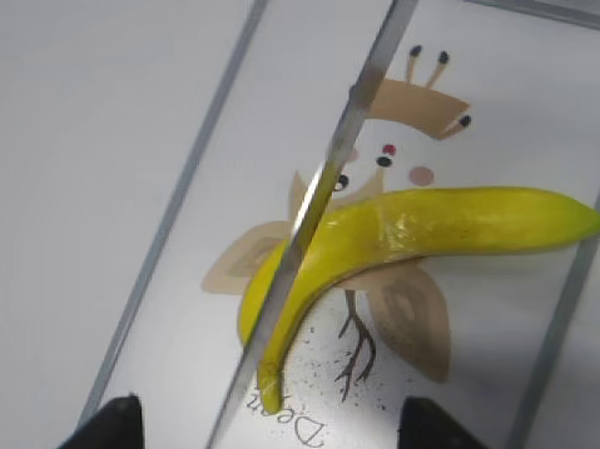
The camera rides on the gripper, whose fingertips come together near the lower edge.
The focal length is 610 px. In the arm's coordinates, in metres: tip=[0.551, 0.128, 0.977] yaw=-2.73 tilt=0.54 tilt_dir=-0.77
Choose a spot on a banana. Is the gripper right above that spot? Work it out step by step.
Banana: at (395, 225)
Where the gripper would land: (352, 397)
Offset right in the picture ≈ 0.024 m
Offset up in the picture ≈ 0.085 m
Picture right, in the arm's axes = (cos(yaw), sin(yaw)) = (cos(-2.73), sin(-2.73)) = (-0.916, -0.400)
Picture up, in the arm's axes = (-sin(yaw), cos(yaw)) = (0.400, -0.916)
Move = offset right × picture right + offset up × picture up = 0.024 × (-0.916, -0.400) + 0.085 × (0.400, -0.916) = (0.012, -0.087) m
Goal = tip + move = (0.551, 0.128) + (0.012, -0.087) = (0.563, 0.041) m
Distance to move = √(0.012² + (-0.087)²) = 0.088 m
Lined up (within 0.02 m)? 0.088 ≥ 0.02, so no
